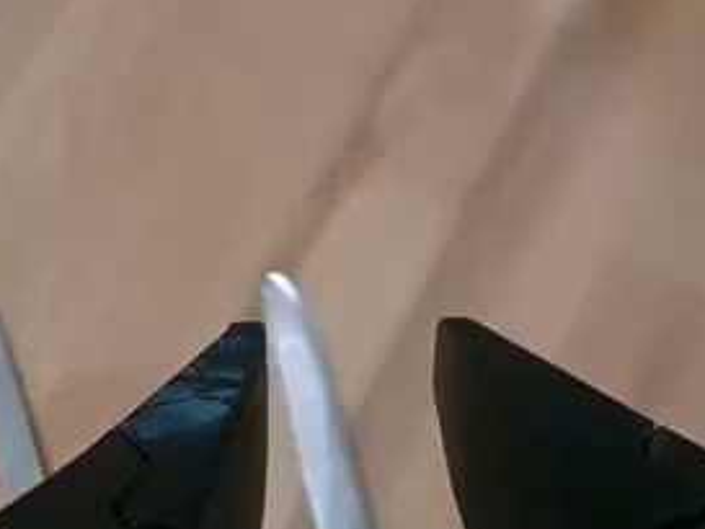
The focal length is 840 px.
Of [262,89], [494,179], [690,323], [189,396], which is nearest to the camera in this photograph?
[189,396]

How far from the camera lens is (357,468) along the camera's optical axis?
26.2 cm

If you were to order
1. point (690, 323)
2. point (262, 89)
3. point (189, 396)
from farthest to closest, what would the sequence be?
point (262, 89)
point (690, 323)
point (189, 396)

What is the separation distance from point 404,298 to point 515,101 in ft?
0.254

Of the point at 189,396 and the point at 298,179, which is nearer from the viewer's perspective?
the point at 189,396

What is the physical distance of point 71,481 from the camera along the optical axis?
63mm

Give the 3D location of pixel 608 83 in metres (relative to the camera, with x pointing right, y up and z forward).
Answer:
(0.083, 0.060, 0.283)

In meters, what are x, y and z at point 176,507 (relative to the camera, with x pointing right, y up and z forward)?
(-0.013, -0.017, 0.060)

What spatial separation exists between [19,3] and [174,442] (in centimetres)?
33.0

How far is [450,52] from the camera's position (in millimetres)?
298

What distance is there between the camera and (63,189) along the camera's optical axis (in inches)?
12.31

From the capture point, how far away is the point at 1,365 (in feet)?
0.968

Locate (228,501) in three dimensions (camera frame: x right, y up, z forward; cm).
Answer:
(-1.1, -2.1, 7.3)

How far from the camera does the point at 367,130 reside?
29.5 centimetres

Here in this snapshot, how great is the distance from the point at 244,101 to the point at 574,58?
11.7 centimetres

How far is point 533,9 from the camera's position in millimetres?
296

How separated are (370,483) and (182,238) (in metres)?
0.107

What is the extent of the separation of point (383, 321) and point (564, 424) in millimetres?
198

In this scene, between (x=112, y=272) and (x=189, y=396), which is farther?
(x=112, y=272)

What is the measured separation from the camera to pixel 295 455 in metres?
0.266

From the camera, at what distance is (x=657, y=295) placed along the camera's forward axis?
260 millimetres

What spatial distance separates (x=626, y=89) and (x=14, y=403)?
0.236 m

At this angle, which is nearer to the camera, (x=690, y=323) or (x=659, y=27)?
(x=690, y=323)
